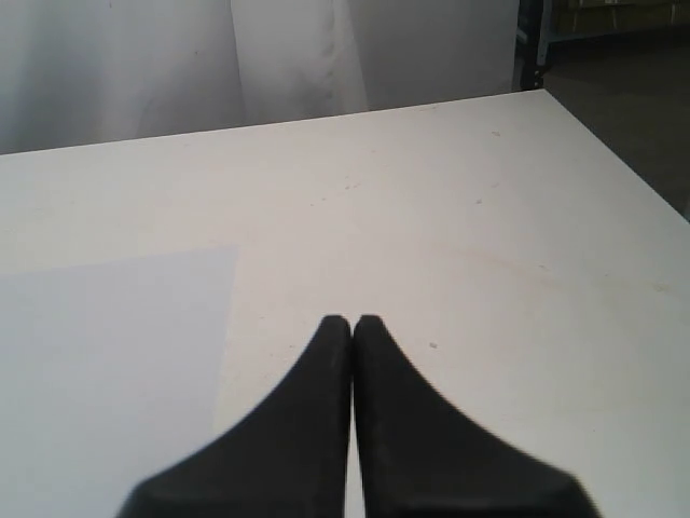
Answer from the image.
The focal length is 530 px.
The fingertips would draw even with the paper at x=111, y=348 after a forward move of 22 centimetres.
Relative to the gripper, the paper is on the left.
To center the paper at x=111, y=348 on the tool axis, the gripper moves 16 centimetres to the left and 13 centimetres down.
